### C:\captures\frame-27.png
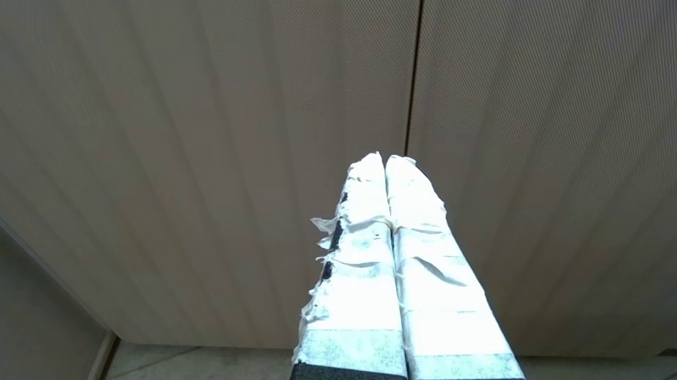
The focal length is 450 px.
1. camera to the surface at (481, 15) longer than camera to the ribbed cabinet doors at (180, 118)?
no
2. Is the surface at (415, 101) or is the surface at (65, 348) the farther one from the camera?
the surface at (65, 348)
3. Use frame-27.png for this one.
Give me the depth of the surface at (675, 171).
37.6 centimeters
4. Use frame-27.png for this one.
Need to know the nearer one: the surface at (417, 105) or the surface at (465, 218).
the surface at (417, 105)
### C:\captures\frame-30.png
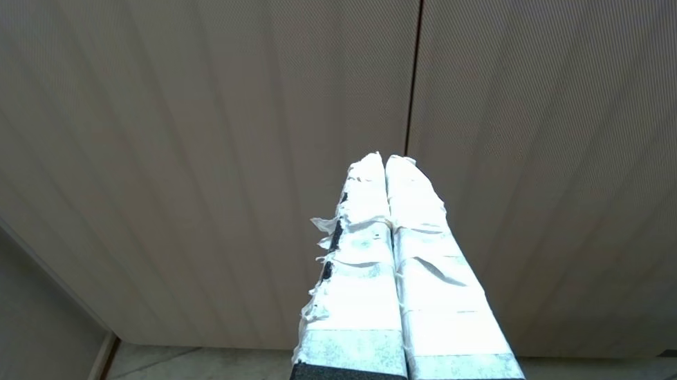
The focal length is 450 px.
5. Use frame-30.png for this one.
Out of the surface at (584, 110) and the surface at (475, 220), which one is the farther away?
the surface at (475, 220)
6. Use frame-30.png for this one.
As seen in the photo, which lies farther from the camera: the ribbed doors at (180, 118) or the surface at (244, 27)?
the ribbed doors at (180, 118)
